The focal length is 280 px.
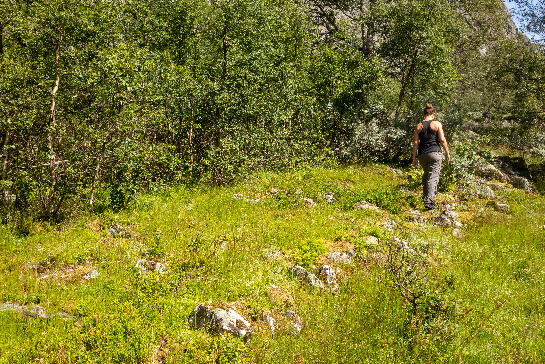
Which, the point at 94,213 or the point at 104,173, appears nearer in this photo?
the point at 94,213

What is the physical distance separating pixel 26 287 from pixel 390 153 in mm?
15493

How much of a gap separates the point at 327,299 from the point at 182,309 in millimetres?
1918

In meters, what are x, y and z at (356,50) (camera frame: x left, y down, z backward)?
(-4.71, -7.51, -16.86)

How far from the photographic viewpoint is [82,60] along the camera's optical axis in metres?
7.07

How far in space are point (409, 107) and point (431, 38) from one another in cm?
454

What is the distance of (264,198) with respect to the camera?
9093 millimetres

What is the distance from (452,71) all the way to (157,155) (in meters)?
15.3

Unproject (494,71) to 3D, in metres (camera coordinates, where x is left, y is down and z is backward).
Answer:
(-15.41, -7.72, -21.46)

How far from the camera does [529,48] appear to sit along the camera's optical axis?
59.5ft

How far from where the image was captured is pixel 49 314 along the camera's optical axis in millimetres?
3210

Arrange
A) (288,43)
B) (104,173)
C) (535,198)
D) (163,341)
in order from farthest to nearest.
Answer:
(288,43), (535,198), (104,173), (163,341)

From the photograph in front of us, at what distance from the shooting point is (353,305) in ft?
11.8

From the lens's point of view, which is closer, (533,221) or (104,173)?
(533,221)

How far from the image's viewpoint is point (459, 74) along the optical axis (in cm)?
2843

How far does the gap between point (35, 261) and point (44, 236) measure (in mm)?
1240

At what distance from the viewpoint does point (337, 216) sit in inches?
303

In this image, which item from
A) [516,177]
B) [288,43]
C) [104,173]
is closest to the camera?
[104,173]

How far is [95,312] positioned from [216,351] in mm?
1726

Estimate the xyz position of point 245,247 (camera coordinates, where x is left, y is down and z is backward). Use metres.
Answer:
(0.55, 1.29, -5.51)

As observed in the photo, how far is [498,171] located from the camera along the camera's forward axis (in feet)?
43.2

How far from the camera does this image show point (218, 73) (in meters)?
12.5

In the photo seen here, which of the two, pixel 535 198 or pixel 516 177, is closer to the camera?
pixel 535 198
